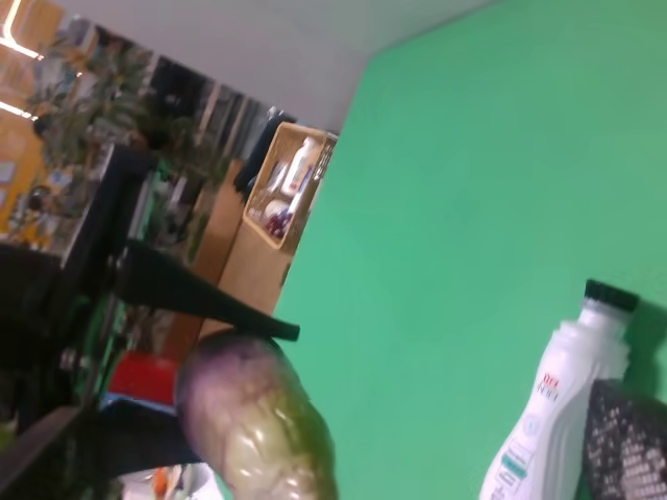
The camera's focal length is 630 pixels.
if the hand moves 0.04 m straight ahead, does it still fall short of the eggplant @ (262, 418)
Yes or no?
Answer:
no
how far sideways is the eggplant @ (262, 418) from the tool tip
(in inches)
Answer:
From here, 0.8 in to the left.
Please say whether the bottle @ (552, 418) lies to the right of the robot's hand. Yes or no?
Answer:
yes
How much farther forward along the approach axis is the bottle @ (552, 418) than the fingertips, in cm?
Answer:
About 16.8 cm along the axis.
